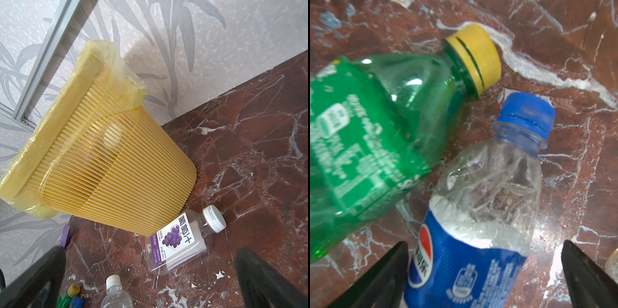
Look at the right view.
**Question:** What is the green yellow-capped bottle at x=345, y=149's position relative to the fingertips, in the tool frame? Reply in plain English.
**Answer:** Looks like 5.6cm to the left, 5.7cm up and 0.4cm forward.

